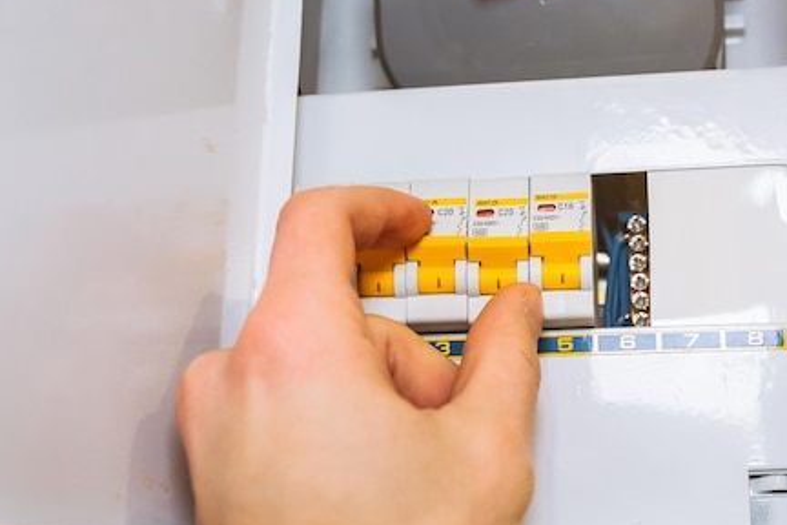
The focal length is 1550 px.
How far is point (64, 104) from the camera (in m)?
0.365
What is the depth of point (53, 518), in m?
0.359
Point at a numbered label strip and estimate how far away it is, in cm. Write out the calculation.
Location: (634, 343)
Edge pixels: (430, 343), (784, 339)
Size in the image = √((784 - 430)² + (343 - 339)²) = 354 px
Real size ≈ 10.3 cm
Distance = focal length · real size / size in the image = 1550 · 10.3 / 354 = 45.1 cm
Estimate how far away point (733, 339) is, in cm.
44.8
